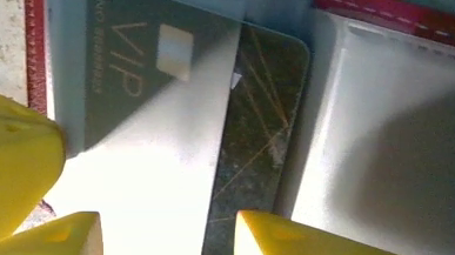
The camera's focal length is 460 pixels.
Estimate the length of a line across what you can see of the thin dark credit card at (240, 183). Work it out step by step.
Actual size ≈ 1.3 cm
Edge pixels: (216, 179), (276, 190)
Apparent size = √((276 - 216)² + (190 - 179)²) = 61 px
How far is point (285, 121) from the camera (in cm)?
8.8
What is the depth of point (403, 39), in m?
0.07
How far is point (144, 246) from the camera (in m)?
0.13
